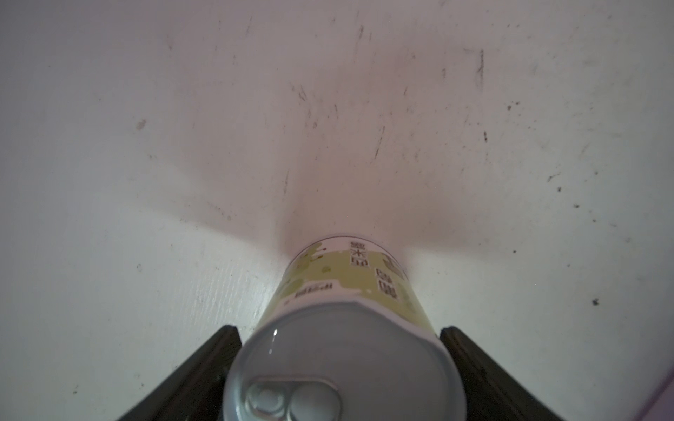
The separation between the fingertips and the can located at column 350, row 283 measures 3 centimetres.
